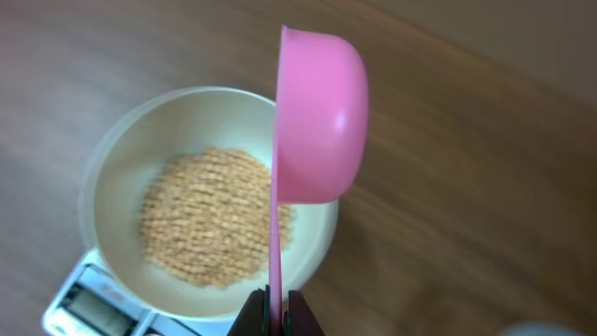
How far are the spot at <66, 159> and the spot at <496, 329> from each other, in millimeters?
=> Roughly 439 millimeters
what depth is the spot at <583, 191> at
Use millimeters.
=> Roughly 394 millimeters
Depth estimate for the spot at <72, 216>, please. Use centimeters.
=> Roughly 32.3 centimeters
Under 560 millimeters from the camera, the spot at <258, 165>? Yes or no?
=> Yes
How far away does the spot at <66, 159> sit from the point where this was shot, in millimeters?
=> Roughly 344 millimeters
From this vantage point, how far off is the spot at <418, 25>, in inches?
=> Roughly 18.1 inches
